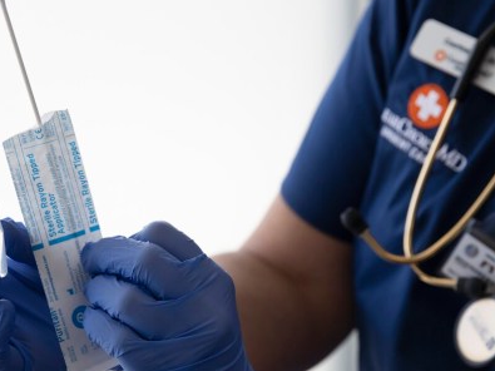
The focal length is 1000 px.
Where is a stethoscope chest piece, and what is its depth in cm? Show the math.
Location: (488, 332)
Edges: (488, 297), (489, 364)
Apparent size = sqrt((489 - 488)^2 + (364 - 297)^2) = 67 px
Real size: about 4.1 cm
Depth = focal length * real size / apparent size = 1000 * 4.1 / 67 = 61.2 cm
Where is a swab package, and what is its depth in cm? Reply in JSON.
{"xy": [58, 231], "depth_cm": 52.4}
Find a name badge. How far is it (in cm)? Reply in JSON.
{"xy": [458, 54], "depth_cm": 66.4}
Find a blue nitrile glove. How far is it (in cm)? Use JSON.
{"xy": [182, 347], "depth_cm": 53.0}
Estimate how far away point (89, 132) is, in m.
0.727
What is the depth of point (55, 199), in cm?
51.5
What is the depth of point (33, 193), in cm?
50.7
